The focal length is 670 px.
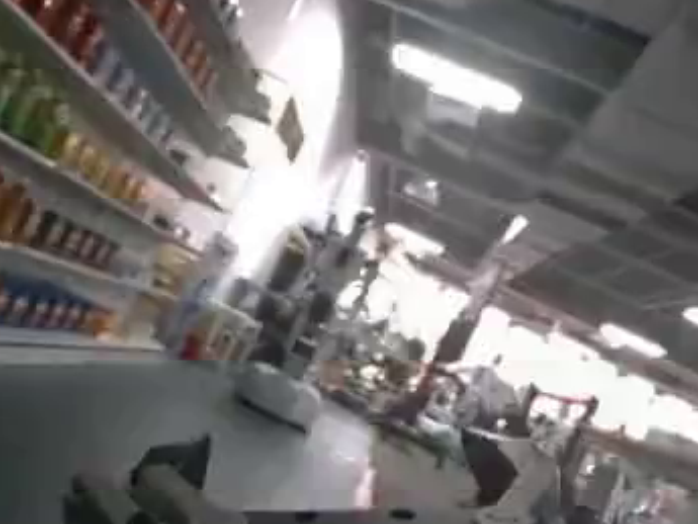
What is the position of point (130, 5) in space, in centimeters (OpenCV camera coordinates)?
(-73.1, -85.4, 222.6)

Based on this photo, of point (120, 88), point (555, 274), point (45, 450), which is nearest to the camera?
point (45, 450)

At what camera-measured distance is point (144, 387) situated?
3495mm

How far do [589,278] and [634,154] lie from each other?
2960 mm

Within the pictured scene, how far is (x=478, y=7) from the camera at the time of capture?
545.2 centimetres

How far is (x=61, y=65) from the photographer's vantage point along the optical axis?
206.9 cm

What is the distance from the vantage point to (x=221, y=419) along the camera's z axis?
3.764m

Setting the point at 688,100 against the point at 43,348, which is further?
the point at 688,100

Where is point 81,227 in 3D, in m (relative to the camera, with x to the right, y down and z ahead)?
(-1.167, -0.149, 2.866)

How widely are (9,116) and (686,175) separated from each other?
17.427ft

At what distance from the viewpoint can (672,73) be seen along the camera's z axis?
4.621 m

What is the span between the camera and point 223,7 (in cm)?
295.9

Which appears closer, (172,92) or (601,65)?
(172,92)

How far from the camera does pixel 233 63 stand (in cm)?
347.6

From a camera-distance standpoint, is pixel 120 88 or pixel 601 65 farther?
pixel 601 65

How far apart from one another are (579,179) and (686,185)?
1.211m

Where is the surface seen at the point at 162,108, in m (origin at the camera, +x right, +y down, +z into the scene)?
(-0.882, -0.723, 3.149)

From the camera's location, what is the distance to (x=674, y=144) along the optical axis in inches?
212.62

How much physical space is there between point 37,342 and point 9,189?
2.668 feet

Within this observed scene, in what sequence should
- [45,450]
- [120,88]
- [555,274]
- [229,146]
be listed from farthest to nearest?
[555,274] → [229,146] → [120,88] → [45,450]

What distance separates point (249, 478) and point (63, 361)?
101.3 cm

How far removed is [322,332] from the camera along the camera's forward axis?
533.4 centimetres

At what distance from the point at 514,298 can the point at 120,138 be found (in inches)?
258.69
